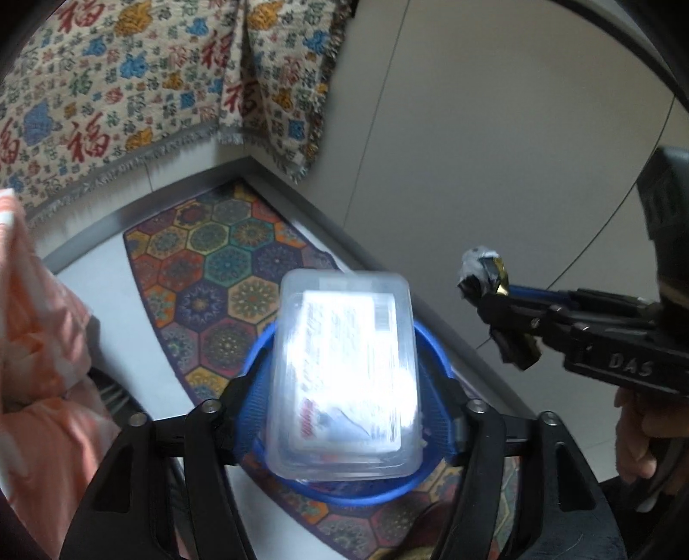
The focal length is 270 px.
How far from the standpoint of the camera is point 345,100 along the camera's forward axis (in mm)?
417

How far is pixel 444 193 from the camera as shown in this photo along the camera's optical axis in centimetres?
39.1

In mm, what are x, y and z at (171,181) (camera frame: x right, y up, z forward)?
(-516, 316, 635)

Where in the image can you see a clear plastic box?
(345, 375)

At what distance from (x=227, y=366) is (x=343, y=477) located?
1.571 ft

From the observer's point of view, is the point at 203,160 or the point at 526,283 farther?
the point at 203,160

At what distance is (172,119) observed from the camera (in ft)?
1.561

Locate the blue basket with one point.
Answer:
[435,362]

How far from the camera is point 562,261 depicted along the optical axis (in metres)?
0.295

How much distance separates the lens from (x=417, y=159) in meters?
0.393

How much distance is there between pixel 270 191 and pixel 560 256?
31.26 inches

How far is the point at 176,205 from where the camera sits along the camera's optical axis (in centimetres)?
71.2

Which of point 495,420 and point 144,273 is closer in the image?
point 495,420

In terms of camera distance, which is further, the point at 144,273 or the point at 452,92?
the point at 144,273

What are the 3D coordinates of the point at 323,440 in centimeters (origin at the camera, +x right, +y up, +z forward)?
(-0.7, -5.4, 8.2)

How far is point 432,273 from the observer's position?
1.616 ft

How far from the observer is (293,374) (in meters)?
0.095

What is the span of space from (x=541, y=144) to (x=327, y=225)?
50.9cm

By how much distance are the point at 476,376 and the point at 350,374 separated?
572mm
